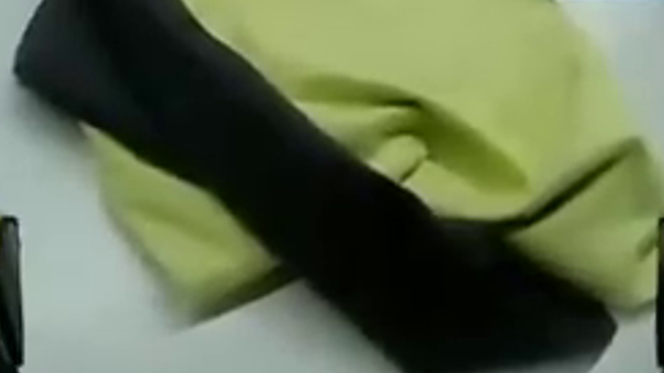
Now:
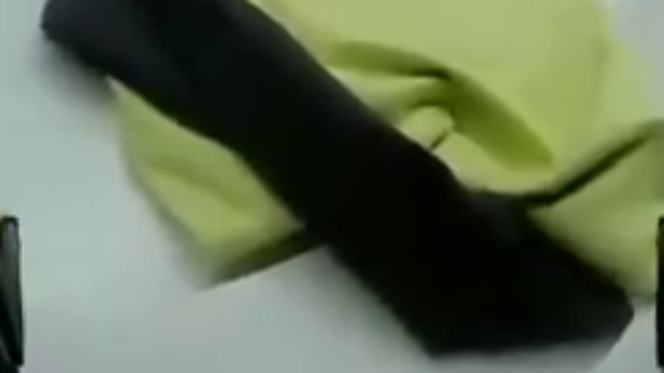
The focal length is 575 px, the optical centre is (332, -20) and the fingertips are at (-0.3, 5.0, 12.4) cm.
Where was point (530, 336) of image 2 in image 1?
[508, 358]
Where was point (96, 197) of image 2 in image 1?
[78, 239]
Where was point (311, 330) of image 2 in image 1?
[293, 361]
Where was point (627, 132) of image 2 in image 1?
[602, 151]
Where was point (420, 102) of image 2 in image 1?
[393, 131]
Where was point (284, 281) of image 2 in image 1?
[263, 316]
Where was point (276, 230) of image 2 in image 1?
[253, 268]
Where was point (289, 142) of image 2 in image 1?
[259, 179]
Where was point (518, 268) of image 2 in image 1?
[492, 294]
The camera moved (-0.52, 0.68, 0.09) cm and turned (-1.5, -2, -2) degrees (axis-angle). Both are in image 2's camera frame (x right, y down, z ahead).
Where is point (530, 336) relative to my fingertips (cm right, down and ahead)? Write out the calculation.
Same point in image 1: (508, 358)
Lens distortion: too large to triangulate
Depth ≈ 16.3 cm
Right of the camera ≈ 6.9 cm
Down from the camera ≈ 12.3 cm
Offset = (right, down, depth) − fingertips = (6.9, 12.3, 16.3) − (-0.3, 5.0, 12.4) = (7.2, 7.3, 3.9) cm
Between the fingers? no
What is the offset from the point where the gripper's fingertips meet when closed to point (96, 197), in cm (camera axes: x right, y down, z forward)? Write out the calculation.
Same point in image 1: (78, 239)
Lens distortion: too large to triangulate
Depth ≈ 15.6 cm
Right of the camera ≈ -7.2 cm
Down from the camera ≈ 6.6 cm
Offset = (right, down, depth) − fingertips = (-7.2, 6.6, 15.6) − (-0.3, 5.0, 12.4) = (-6.9, 1.6, 3.2) cm
Between the fingers? no
